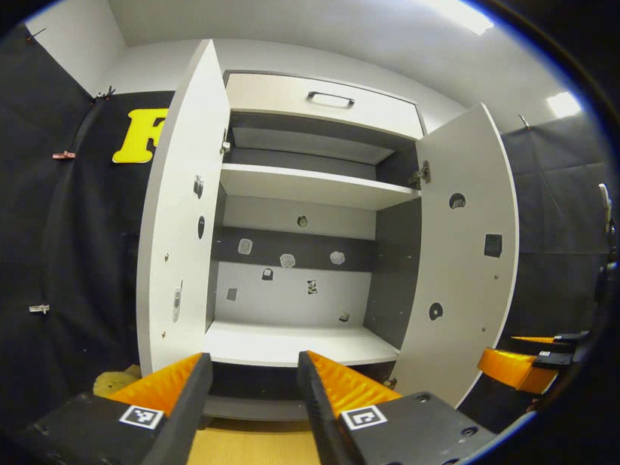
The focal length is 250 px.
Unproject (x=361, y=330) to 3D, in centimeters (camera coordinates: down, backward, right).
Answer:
(35.4, -71.9, 18.2)

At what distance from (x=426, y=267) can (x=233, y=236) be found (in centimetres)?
55.6

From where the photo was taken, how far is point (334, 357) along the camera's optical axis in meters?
0.50

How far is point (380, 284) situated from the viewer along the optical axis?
726 mm

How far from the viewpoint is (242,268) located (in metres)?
0.72

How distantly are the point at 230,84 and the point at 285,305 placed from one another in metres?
0.74

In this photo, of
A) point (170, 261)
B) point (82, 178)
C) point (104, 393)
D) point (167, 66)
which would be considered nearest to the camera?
point (170, 261)

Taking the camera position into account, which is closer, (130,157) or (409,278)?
(409,278)

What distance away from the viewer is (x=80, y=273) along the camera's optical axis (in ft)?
1.94

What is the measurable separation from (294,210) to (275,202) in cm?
6.9

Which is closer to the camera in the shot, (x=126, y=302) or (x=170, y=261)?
(x=170, y=261)

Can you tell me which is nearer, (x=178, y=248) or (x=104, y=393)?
(x=178, y=248)

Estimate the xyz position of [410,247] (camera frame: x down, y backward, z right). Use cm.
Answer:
(4.0, -58.2, 26.2)

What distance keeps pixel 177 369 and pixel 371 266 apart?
0.76 meters

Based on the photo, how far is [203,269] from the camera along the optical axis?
38.4 centimetres

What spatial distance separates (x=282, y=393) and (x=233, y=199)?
27.49 inches

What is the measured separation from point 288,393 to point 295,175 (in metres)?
0.66

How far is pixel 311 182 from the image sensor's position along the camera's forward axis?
0.52 meters

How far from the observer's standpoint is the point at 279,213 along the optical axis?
755 millimetres

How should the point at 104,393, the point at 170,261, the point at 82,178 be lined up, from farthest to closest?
the point at 82,178, the point at 104,393, the point at 170,261

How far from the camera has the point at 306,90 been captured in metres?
0.49

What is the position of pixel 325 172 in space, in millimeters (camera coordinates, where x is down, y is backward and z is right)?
(-224, -775, 58)

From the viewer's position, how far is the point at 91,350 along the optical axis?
0.57 m
